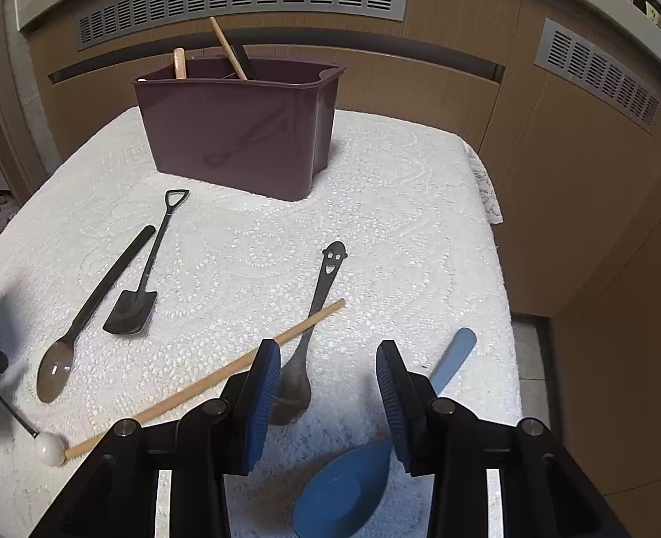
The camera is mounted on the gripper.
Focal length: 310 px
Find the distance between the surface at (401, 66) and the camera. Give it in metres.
about 0.347 metres
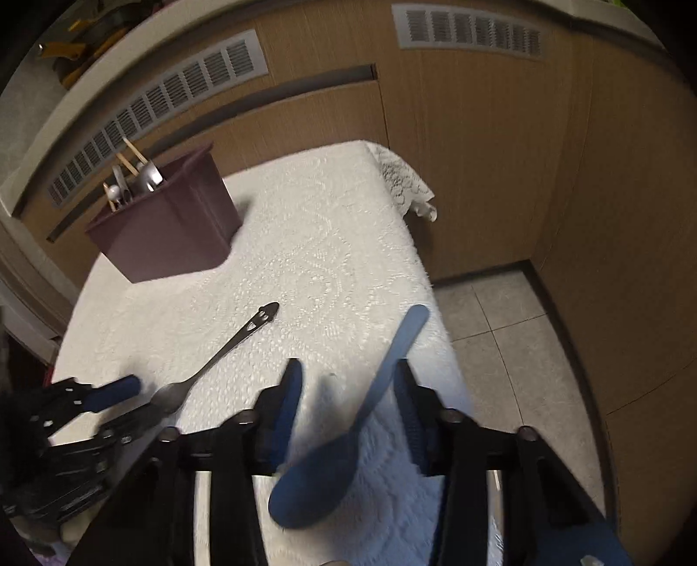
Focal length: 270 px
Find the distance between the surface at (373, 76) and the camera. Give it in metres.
about 0.302 metres
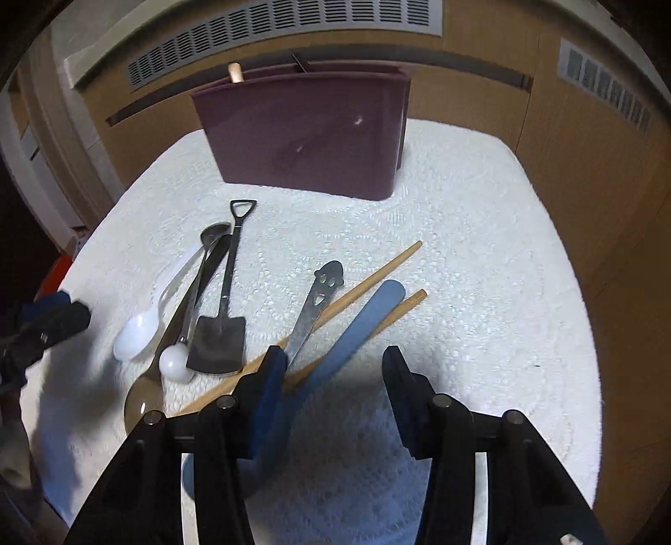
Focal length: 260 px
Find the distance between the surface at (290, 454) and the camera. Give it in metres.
about 0.104 metres
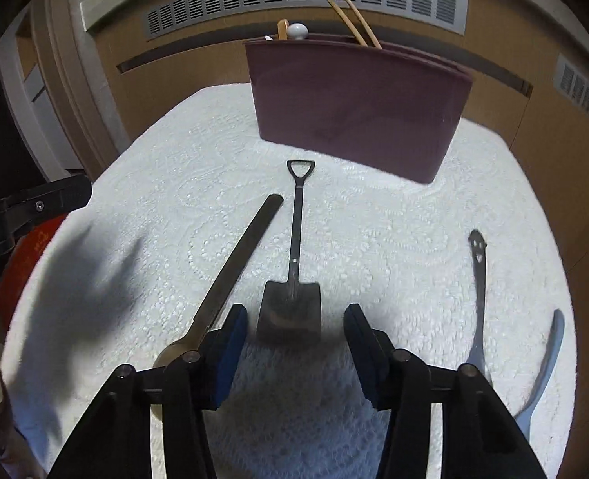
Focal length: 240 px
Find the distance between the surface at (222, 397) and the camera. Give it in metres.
about 0.066 metres
